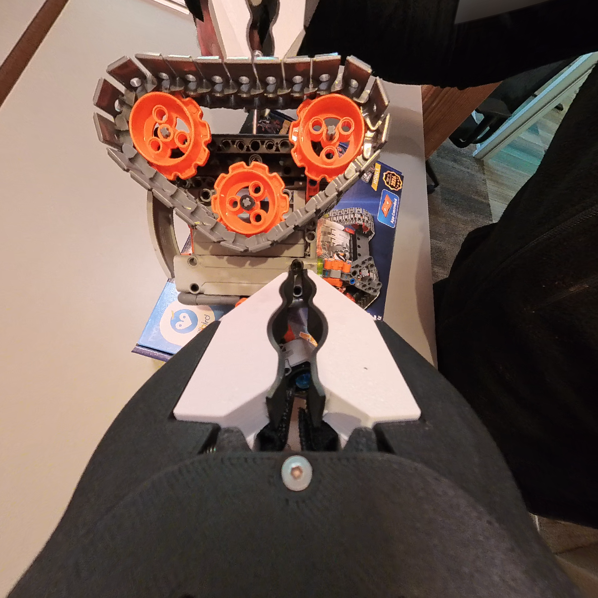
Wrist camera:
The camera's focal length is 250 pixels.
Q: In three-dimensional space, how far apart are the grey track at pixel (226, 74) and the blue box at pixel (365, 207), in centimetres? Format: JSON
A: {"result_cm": 23.8}
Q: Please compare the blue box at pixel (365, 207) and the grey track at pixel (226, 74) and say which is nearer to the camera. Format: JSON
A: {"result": "grey track"}
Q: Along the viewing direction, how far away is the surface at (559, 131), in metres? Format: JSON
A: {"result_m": 0.244}
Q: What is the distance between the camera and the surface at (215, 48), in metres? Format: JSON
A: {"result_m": 0.188}
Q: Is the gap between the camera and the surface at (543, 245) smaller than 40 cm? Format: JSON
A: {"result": true}
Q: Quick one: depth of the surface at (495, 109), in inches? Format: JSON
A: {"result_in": 46.5}
